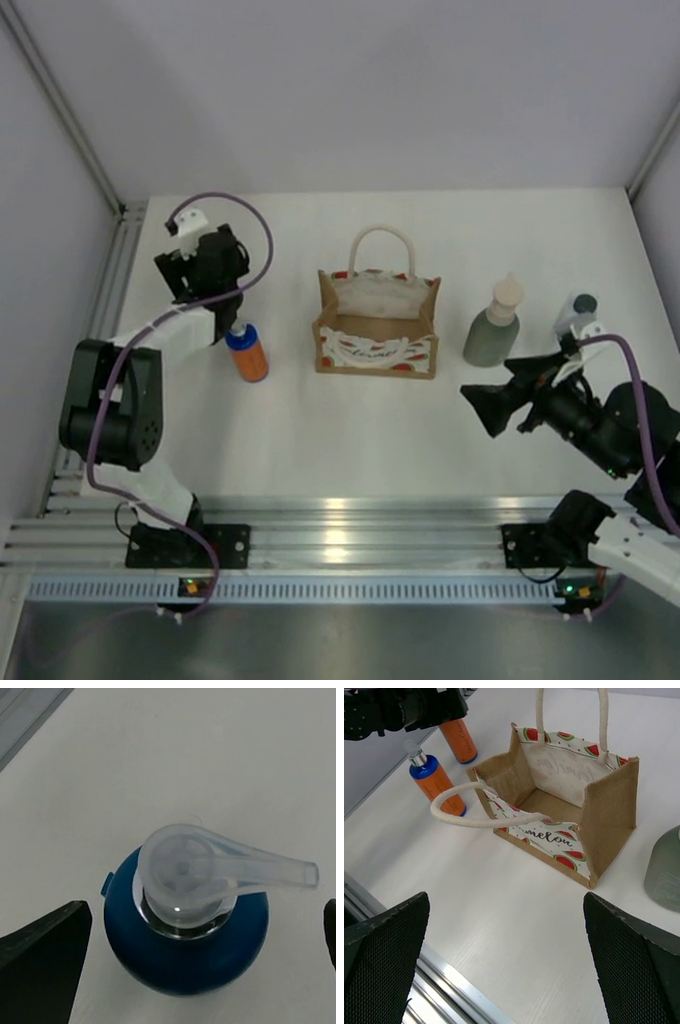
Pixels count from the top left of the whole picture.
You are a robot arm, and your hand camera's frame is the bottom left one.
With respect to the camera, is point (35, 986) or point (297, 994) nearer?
point (35, 986)

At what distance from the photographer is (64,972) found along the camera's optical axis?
5.05 inches

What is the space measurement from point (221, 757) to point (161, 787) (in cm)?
5.2

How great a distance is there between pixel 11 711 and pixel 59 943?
0.976 feet

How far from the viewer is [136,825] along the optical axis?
0.964 ft

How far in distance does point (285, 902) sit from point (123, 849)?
0.118 meters

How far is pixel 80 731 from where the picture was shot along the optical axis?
32.7cm

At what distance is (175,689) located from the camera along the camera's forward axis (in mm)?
336

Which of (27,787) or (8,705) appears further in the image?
(8,705)

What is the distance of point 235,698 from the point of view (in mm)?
329

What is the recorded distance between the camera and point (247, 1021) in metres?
0.242

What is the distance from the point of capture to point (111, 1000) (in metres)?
0.252

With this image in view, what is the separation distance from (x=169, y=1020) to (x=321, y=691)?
0.281 metres

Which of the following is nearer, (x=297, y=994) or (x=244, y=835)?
(x=297, y=994)

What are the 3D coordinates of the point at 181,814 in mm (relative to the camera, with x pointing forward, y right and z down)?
(294, 11, -30)

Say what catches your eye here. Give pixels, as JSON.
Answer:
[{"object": "clear pump", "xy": [186, 921]}]

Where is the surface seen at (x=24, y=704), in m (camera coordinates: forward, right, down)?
(0.360, -0.124, -0.132)

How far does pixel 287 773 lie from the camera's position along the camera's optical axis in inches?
11.86
